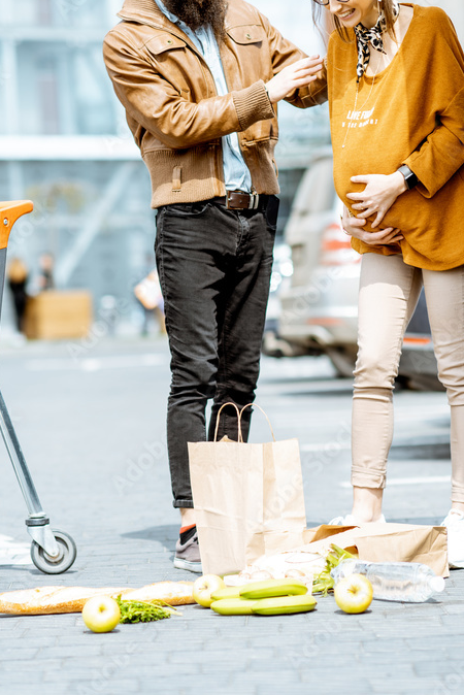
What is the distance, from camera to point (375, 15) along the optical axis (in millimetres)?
8536

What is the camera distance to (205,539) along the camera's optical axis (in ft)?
26.7

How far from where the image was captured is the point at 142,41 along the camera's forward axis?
8.82 meters

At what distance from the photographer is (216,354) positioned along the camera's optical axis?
8.96 meters

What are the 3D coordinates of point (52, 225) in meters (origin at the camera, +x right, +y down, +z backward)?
(-5.47, -3.71, -79.29)

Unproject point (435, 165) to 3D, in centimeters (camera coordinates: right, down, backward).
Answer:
(65, -59, -839)

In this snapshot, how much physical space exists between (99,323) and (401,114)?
68836mm

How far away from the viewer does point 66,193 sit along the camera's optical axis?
2837 inches

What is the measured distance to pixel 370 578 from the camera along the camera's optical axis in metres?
7.64

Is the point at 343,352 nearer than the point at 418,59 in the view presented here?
No

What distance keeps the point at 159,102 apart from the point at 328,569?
1.75 meters

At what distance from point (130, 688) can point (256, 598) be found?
1.38 meters

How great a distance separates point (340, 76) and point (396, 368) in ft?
3.30

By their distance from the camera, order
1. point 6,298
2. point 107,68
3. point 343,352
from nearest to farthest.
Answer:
point 107,68
point 343,352
point 6,298

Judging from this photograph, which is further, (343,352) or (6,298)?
(6,298)

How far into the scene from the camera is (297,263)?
22.6 meters

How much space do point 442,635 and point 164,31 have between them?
2.92m

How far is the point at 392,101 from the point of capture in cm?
849

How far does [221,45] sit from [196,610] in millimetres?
2431

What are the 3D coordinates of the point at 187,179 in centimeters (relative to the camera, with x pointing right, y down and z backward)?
(-15, -57, -889)

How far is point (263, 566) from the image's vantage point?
25.9 feet

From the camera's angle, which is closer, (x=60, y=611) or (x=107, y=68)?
(x=60, y=611)

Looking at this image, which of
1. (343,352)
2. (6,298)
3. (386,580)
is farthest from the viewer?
(6,298)
